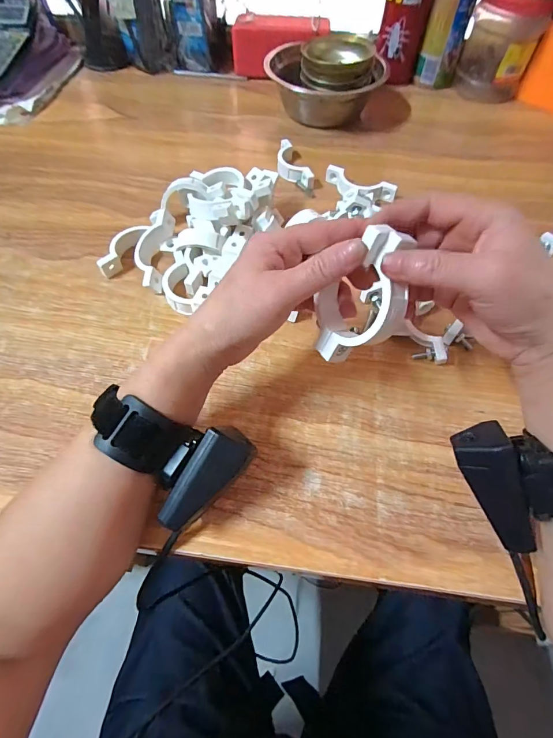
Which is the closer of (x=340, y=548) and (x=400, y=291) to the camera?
(x=400, y=291)

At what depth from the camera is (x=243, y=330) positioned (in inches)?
8.83

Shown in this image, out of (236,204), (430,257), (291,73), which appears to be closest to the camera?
(430,257)

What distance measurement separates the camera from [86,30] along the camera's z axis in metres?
0.638

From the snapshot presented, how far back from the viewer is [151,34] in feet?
1.973

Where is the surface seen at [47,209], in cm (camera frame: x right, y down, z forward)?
(-27.0, -18.7, 45.4)

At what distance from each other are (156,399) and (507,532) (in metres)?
0.215

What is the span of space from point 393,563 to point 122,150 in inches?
23.43

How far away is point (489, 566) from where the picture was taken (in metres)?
0.259

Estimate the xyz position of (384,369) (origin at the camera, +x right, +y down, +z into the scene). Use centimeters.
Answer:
(9.6, 0.0, 34.2)

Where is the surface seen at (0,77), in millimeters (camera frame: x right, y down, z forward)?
(-402, -424, 563)

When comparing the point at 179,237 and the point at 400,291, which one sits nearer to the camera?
the point at 400,291

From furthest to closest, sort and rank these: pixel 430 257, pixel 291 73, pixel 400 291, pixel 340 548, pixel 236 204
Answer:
pixel 291 73 → pixel 236 204 → pixel 340 548 → pixel 400 291 → pixel 430 257

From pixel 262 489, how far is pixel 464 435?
14.5cm

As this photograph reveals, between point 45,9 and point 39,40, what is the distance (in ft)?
0.250

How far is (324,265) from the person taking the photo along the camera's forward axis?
0.709ft

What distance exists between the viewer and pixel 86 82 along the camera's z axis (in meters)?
0.627

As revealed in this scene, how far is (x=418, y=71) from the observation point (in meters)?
0.620

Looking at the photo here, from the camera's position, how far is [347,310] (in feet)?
0.868

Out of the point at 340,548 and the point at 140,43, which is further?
the point at 140,43

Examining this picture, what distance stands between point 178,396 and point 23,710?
186 mm

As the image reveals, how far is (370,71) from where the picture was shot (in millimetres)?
542

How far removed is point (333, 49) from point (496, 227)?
0.508 m
